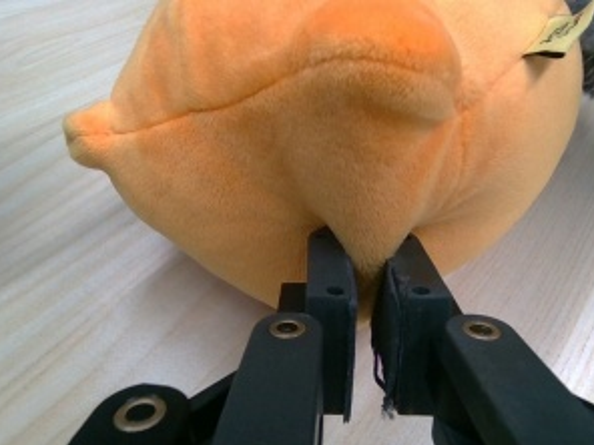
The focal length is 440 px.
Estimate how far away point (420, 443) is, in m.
0.13
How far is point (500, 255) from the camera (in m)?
0.18
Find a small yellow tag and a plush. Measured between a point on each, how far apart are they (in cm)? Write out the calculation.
Small yellow tag: pixel (562, 29), depth ≈ 9.7 cm
Plush: pixel (366, 117), depth ≈ 9.4 cm
Gap across the image ≈ 4.9 cm
Depth gap = 9.7 − 9.4 = 0.3 cm
Distance = √(gap across the image² + depth gap²) = √(4.9² + 0.3²) = 4.9 cm
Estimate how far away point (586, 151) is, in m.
0.23
